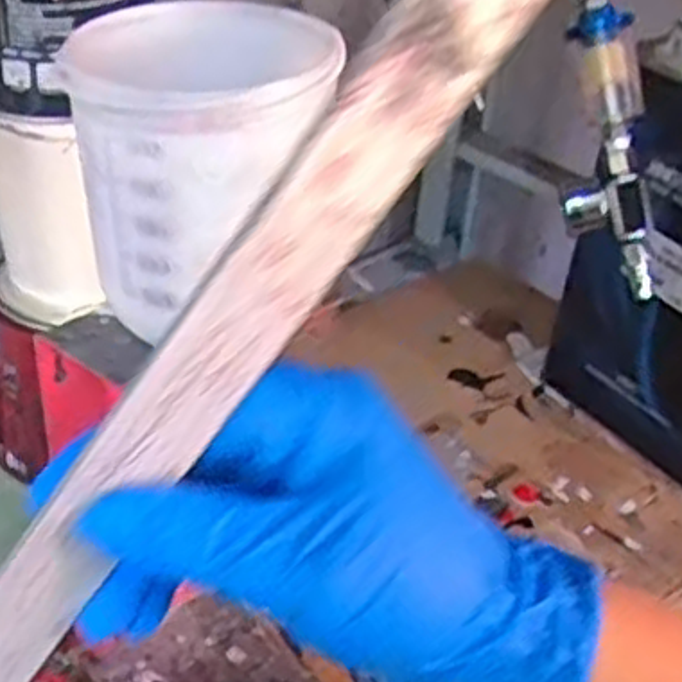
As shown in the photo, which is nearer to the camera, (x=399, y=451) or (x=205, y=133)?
(x=399, y=451)

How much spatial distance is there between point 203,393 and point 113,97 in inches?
5.62

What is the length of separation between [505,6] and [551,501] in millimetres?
541

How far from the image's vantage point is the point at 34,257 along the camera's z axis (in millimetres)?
609

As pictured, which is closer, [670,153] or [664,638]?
[664,638]

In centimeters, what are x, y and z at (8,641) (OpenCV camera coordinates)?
(-8.8, 8.0, 27.5)

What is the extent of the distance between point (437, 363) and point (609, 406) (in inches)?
5.29

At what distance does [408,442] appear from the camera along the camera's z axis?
0.291 metres

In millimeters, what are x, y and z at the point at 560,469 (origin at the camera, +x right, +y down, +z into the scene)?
(155, 92, 779)

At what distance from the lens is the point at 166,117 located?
36.0 cm

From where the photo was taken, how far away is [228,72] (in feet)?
1.419

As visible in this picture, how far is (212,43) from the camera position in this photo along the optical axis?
0.428m

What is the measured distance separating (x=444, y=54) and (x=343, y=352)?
2.025 ft

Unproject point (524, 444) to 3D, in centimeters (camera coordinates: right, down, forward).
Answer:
(13.3, 7.6, 80.0)

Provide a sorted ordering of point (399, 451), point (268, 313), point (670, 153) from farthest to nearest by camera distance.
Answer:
point (670, 153)
point (399, 451)
point (268, 313)

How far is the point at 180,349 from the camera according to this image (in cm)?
25.5

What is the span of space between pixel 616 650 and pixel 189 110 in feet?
0.708

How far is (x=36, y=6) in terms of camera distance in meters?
0.499

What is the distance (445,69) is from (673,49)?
1.687 feet

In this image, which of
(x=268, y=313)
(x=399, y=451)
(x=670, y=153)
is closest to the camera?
(x=268, y=313)

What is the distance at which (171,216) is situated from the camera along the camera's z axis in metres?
0.376

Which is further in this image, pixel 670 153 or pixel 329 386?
pixel 670 153

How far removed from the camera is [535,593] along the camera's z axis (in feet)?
0.969
